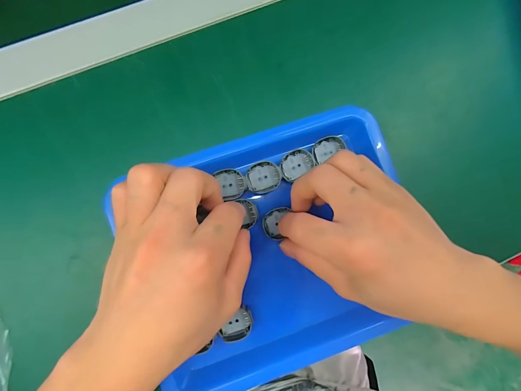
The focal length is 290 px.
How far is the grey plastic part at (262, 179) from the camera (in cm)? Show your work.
Edges: (246, 177), (281, 177)
Actual span ~ 2.9 cm
Apparent span = 281 - 246 = 35 px
Depth = focal length * actual span / apparent span = 290 * 2.9 / 35 = 24.0 cm
